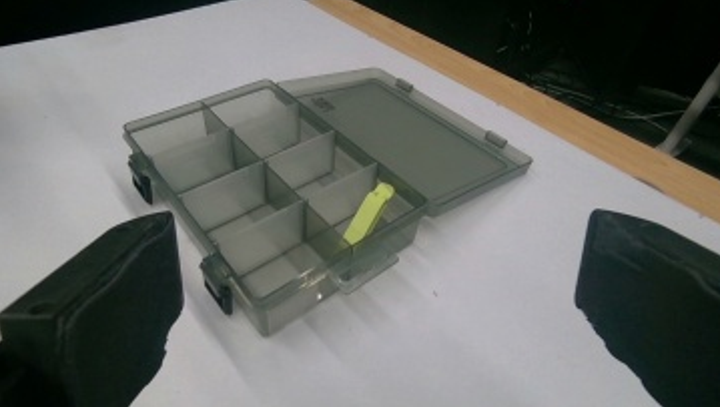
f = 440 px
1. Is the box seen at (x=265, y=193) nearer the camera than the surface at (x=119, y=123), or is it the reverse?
The box seen at (x=265, y=193) is closer to the camera.
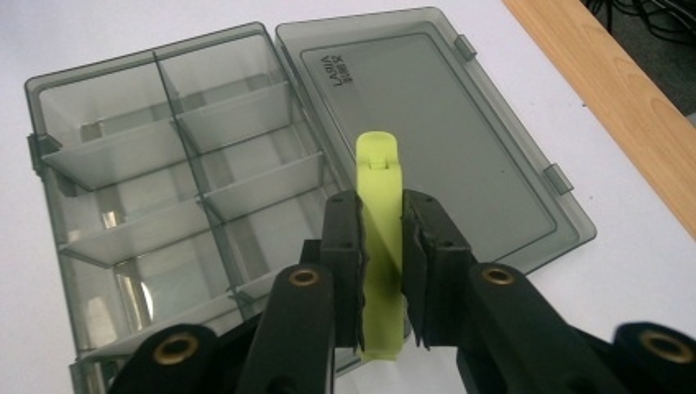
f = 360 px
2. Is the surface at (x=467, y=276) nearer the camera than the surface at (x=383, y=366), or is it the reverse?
The surface at (x=467, y=276) is closer to the camera.
